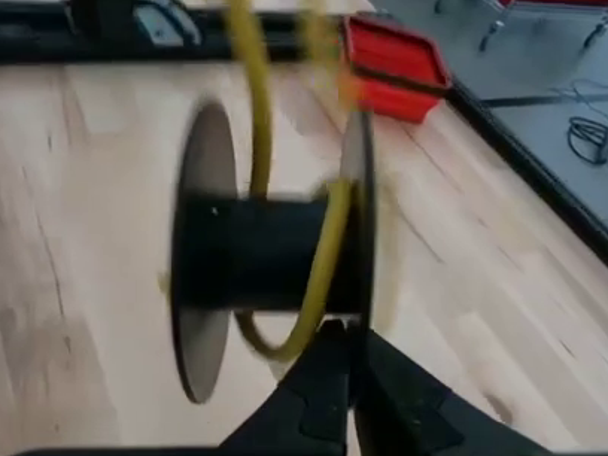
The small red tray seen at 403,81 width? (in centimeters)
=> 10.8 cm
